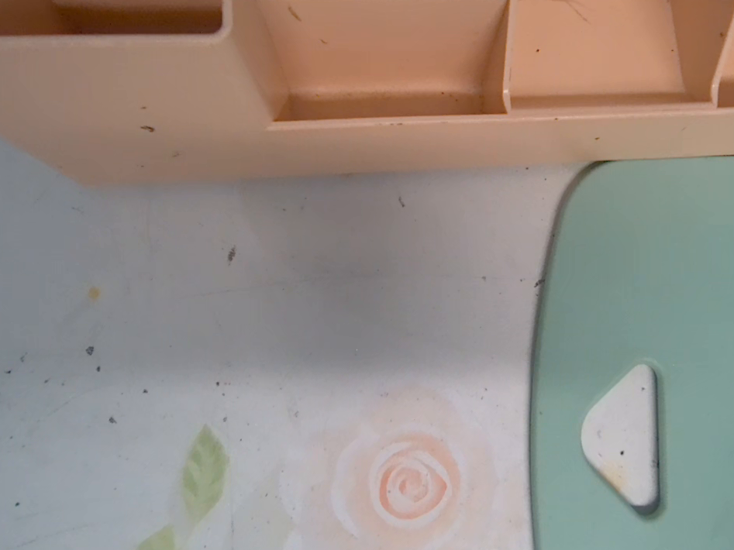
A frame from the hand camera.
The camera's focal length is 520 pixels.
Operator: Can you tell how far point x=353, y=516 is from the camera, in millimeters? Return JSON.
Robot: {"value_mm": 208}
Operator: Looking at this photo, what's the depth of point x=229, y=503, in millimeters? Return JSON.
Robot: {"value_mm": 212}
Operator: From where this photo was taken, how far away is point x=642, y=156, in millimeters? Return JSON.
Robot: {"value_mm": 210}
Operator: Tell me how far into the scene point x=371, y=44 sits, measured from the camera. I need it in millimeters. Return JSON.
Robot: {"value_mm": 181}
Operator: From where the camera is, is point x=251, y=109 the more distant one compared to point x=439, y=300? Return JSON.
Robot: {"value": false}
Operator: how far away is point x=718, y=58 from the camera in this shot
I need it in millimeters. Return JSON.
Robot: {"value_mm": 166}
